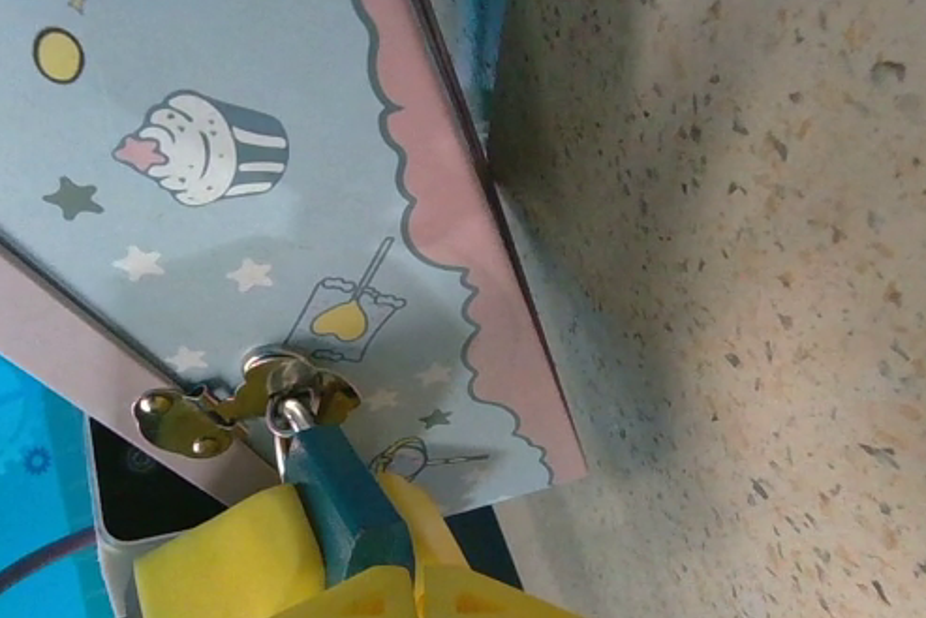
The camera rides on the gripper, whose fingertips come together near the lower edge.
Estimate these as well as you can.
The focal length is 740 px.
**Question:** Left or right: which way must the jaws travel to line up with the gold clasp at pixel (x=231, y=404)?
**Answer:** left

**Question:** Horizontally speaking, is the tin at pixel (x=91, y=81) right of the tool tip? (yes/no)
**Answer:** no

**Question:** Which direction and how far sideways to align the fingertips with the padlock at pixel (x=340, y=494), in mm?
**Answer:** 11 mm to the left

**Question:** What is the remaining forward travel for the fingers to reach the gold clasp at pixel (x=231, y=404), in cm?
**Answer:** about 3.6 cm

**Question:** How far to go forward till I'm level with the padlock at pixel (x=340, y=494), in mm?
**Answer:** about 13 mm

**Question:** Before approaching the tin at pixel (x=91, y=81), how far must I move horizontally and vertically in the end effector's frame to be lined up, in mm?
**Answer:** 37 mm to the left and 61 mm up

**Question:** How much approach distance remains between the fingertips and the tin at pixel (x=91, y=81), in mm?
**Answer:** about 16 mm

